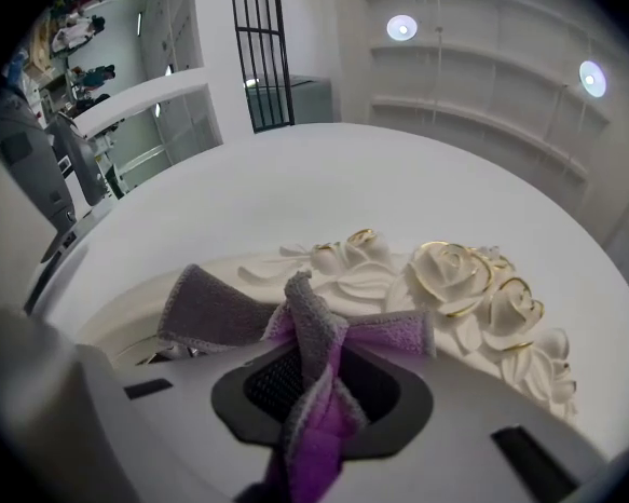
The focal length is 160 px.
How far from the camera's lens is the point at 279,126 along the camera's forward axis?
2.181 metres

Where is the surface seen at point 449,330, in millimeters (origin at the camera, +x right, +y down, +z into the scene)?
(78, 46, 72)

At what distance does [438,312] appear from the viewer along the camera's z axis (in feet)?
0.251

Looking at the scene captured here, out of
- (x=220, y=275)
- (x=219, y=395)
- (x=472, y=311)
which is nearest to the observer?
(x=219, y=395)

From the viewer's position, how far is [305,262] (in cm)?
11.6

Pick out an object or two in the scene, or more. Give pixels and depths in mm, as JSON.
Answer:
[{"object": "cloth", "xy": [315, 351], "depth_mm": 83}]

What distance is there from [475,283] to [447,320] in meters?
0.028

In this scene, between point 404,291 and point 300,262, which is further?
point 300,262

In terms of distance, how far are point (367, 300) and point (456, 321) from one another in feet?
0.184

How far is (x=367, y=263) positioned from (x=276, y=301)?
2.54 inches

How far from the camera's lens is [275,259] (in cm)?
12.3

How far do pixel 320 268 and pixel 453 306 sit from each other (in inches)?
3.38

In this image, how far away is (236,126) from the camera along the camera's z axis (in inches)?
65.87

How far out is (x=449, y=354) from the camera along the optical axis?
6.7 centimetres

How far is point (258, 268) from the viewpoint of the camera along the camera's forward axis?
118 millimetres

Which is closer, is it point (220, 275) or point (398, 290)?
point (398, 290)

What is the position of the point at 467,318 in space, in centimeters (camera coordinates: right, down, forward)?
(8.9, 3.9, 6.8)

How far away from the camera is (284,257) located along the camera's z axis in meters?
0.123
